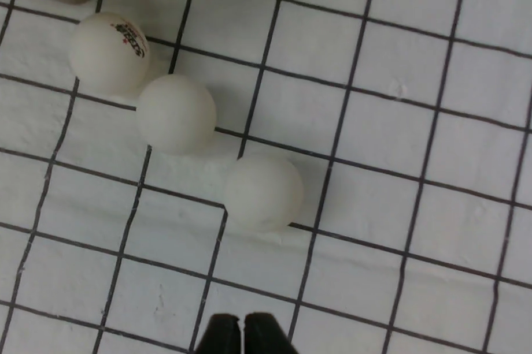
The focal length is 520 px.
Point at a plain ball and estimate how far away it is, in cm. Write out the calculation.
Location: (263, 186)
Opposite edges: (225, 187), (302, 200)
Size in pixels = sqrt((302 - 225)^2 + (200 - 187)^2) = 78 px
True size: about 3.9 cm
Distance from the camera = focal length * true size / size in pixels = 520 * 3.9 / 78 = 26.0 cm
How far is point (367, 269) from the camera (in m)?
0.276
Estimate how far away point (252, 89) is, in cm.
29.0
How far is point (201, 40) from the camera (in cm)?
29.5
